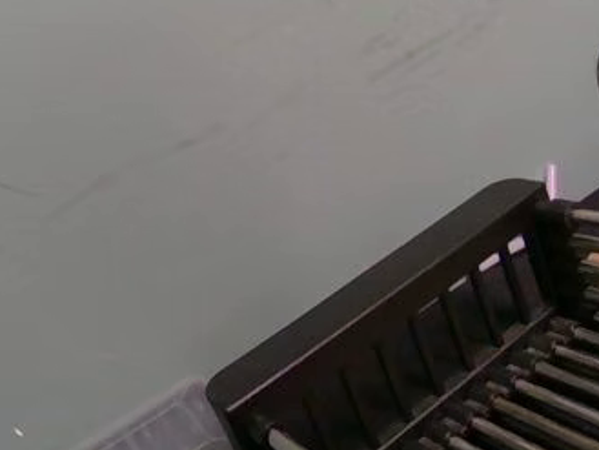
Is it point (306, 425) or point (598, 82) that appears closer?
point (306, 425)

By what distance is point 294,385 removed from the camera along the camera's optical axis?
340 millimetres

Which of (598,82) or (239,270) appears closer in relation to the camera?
(239,270)

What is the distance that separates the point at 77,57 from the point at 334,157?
16.6 centimetres

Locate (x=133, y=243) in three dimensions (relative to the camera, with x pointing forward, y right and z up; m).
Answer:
(0.385, -0.089, -0.010)

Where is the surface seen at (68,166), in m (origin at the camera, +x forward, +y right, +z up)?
(0.359, -0.118, 0.029)

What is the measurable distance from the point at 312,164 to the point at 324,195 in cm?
2.2

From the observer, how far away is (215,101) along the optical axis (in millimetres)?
394

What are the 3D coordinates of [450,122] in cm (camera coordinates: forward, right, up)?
(48.3, 9.8, 6.8)

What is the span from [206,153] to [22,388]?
156 mm

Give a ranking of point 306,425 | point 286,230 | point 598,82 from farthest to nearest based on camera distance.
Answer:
point 598,82, point 286,230, point 306,425

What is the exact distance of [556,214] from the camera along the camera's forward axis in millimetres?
388

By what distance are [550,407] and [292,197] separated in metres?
0.172

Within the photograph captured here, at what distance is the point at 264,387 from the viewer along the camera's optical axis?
1.098 ft

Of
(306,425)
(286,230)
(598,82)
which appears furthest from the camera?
(598,82)

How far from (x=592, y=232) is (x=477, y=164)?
0.448 ft

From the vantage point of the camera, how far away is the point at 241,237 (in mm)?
417

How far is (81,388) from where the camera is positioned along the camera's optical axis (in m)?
0.386

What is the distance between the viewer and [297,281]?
0.444 metres

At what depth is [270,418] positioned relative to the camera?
0.335m

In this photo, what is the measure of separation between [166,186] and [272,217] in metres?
0.068

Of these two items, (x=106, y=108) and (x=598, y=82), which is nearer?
(x=106, y=108)

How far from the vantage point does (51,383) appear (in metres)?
0.378
